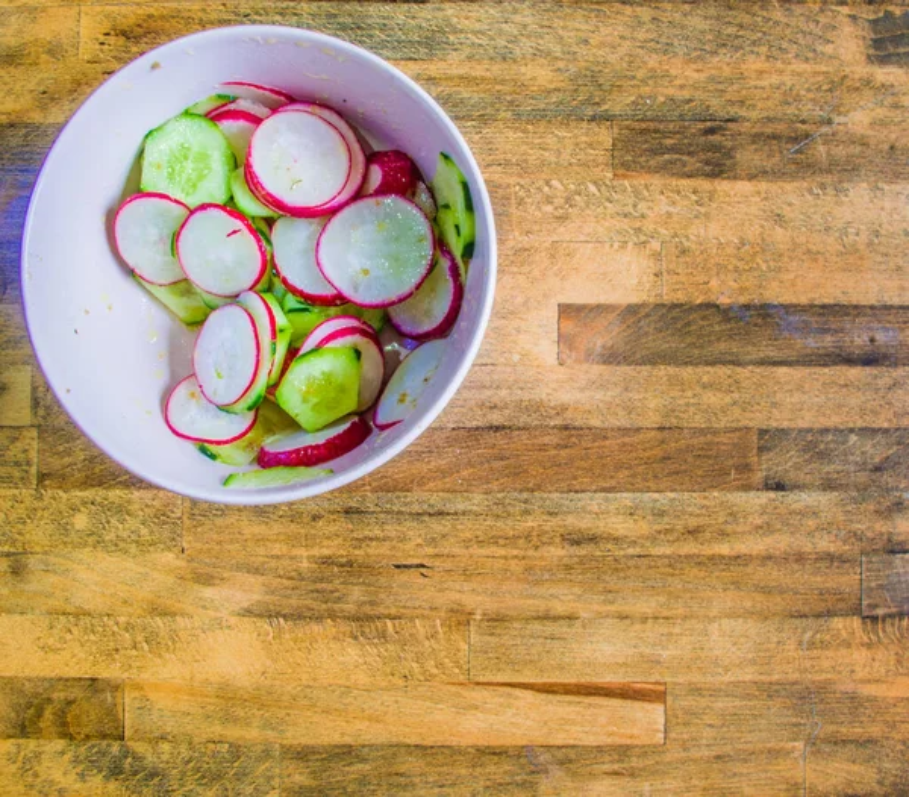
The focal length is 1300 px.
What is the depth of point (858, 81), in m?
0.51
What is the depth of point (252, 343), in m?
0.44
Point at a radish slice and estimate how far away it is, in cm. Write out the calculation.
Pixel: (376, 250)
Opposite edges: (321, 271), (431, 228)
Apparent size = √((431 − 321)² + (271 − 228)²) = 118 px
Actual size ≈ 4.1 cm
Distance = focal length × actual size / apparent size = 1300 × 4.1 / 118 = 45.2 cm
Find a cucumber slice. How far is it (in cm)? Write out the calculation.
Pixel: (455, 209)
Opposite edges: (443, 152), (465, 264)
Apparent size = √((465 − 443)² + (264 − 152)²) = 114 px
Actual size ≈ 3.9 cm
Distance = focal length × actual size / apparent size = 1300 × 3.9 / 114 = 44.5 cm
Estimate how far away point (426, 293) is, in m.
0.46
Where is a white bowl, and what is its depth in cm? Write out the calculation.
Pixel: (137, 331)
Opposite edges: (68, 412), (368, 53)
Apparent size = √((368 − 68)² + (412 − 53)²) = 468 px
Actual size ≈ 16.1 cm
Distance = focal length × actual size / apparent size = 1300 × 16.1 / 468 = 44.7 cm
